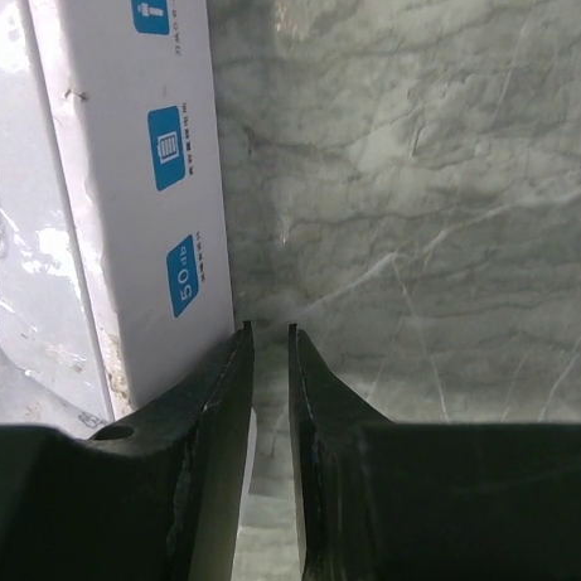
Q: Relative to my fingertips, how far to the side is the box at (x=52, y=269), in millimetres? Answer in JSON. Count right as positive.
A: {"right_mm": -45}
